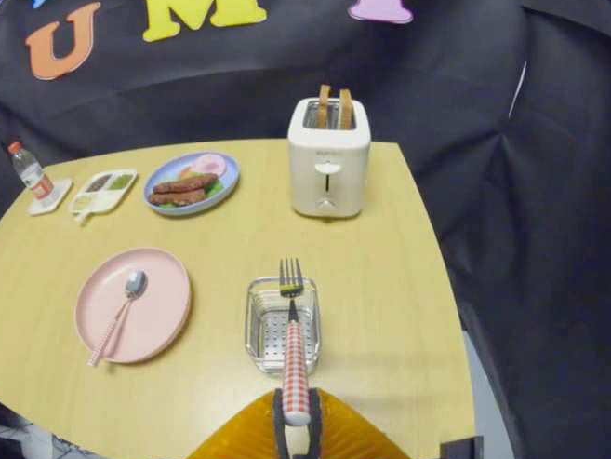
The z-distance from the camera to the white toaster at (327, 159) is 421 millimeters.
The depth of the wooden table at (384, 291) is 408 millimeters.
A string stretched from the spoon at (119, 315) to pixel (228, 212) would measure 283 millimeters.
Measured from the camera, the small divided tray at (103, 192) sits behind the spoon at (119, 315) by 212 millimeters.
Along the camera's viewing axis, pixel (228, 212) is 542 millimeters out.
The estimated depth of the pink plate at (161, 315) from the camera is 373 millimeters.
